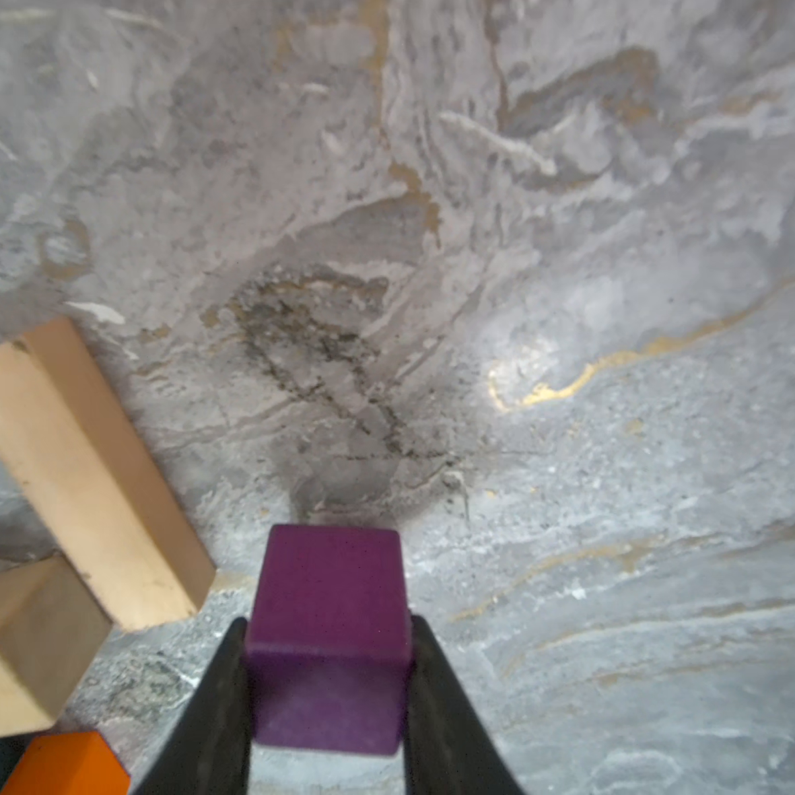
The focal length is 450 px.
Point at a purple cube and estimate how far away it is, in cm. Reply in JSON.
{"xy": [328, 636], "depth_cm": 7.9}
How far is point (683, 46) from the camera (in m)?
0.074
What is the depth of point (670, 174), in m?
0.080
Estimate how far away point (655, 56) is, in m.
0.074
